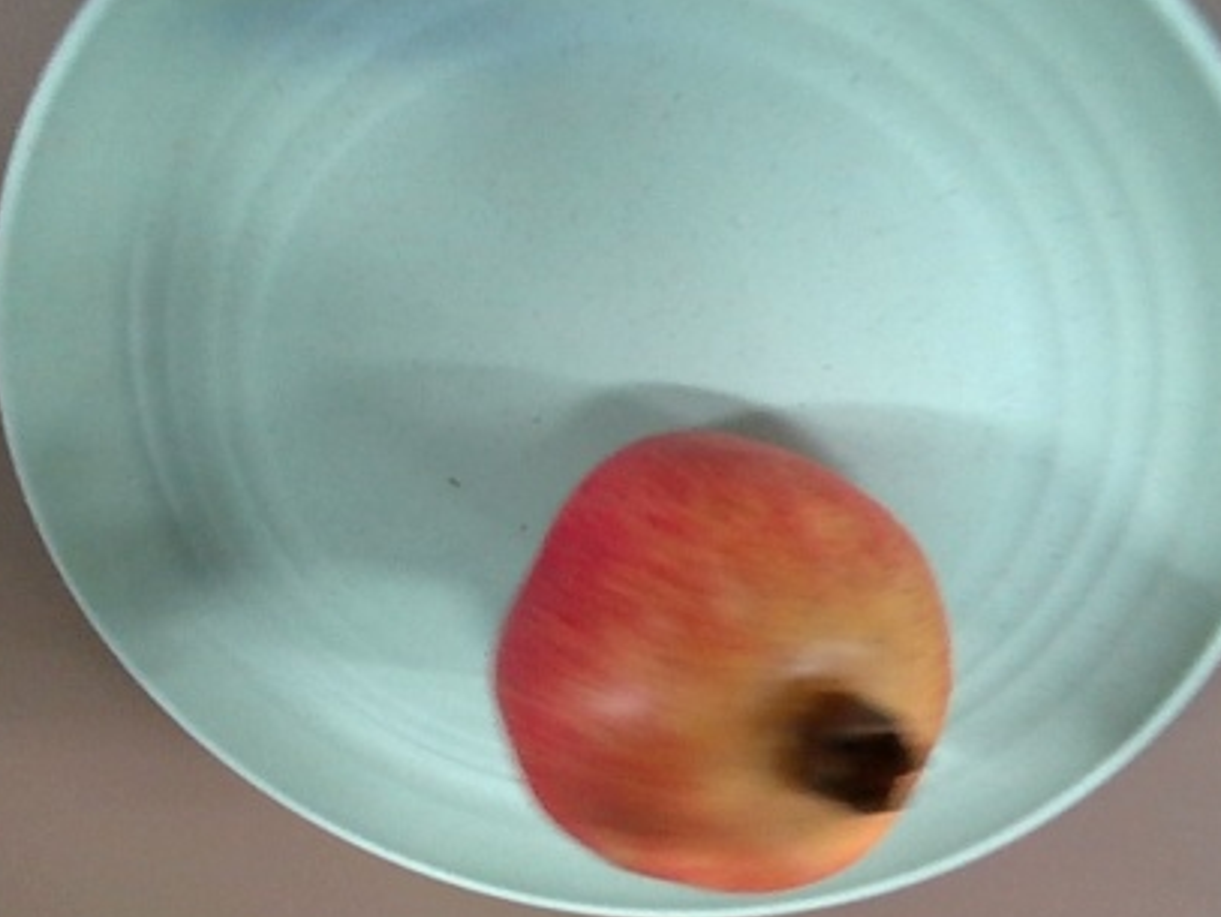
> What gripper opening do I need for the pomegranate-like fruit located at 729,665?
7.2 centimetres
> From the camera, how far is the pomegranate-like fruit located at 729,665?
17.5 centimetres
